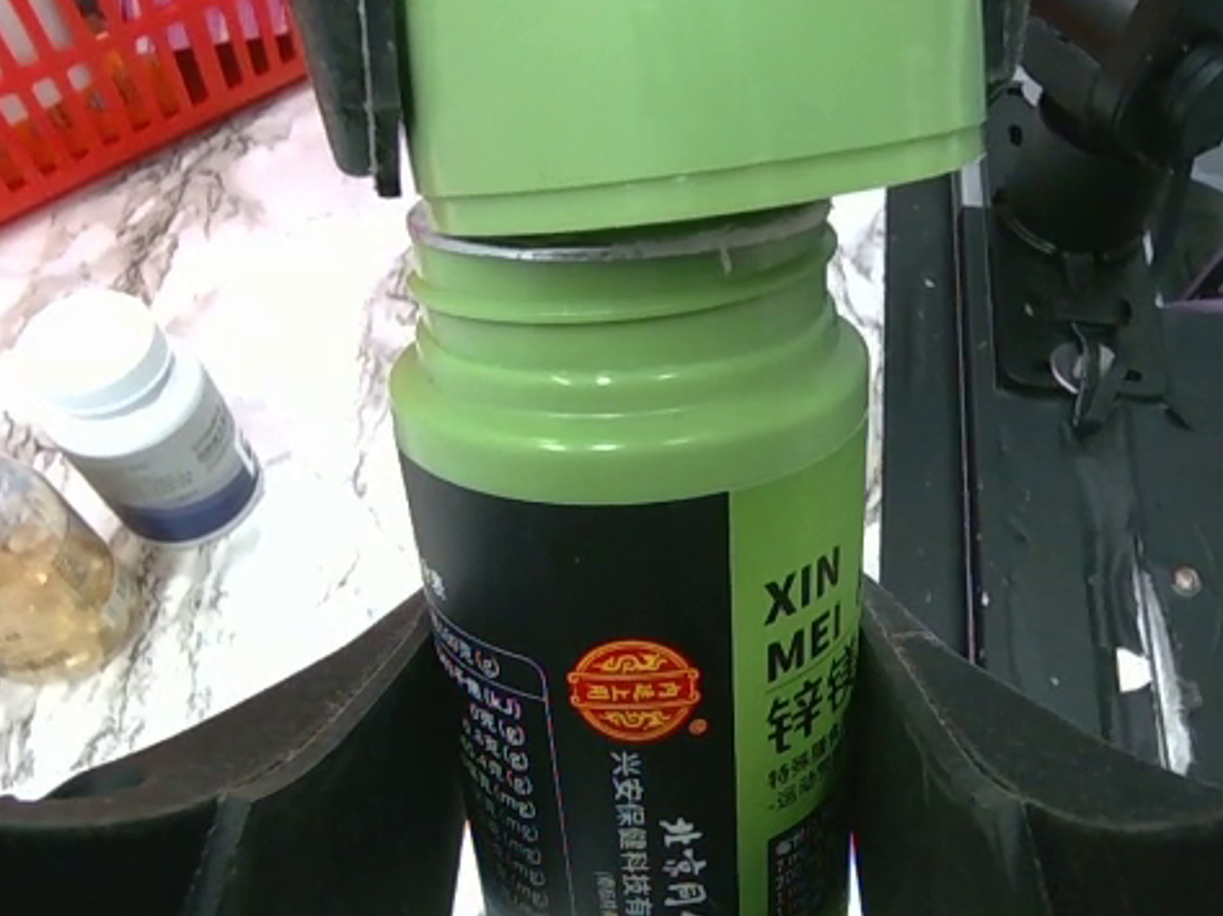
The green cap at [730, 65] is at a depth of 0.07 meters.
The white-capped bottle at [120, 397] is at a depth of 0.30 meters.
The longest side of the white-capped bottle at [120, 397] is approximately 0.09 meters.
A gripper closing on the white-capped bottle at [120, 397] needs an opening of about 0.05 meters.
As the crow flies, the green cap at [730, 65] to the white-capped bottle at [120, 397] is 0.29 meters.
